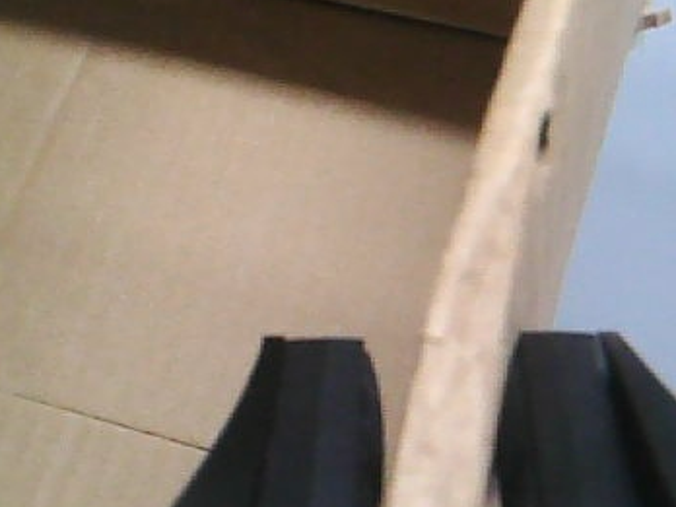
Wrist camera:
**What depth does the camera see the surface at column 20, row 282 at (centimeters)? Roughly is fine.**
roughly 32 centimeters

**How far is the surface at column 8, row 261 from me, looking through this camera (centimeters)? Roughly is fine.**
roughly 33 centimeters

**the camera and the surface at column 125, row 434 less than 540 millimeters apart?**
yes

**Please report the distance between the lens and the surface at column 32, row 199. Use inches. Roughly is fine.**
roughly 13 inches

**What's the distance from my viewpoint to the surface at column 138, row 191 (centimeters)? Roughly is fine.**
roughly 33 centimeters

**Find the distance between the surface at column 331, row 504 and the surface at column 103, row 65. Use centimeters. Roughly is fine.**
roughly 29 centimeters

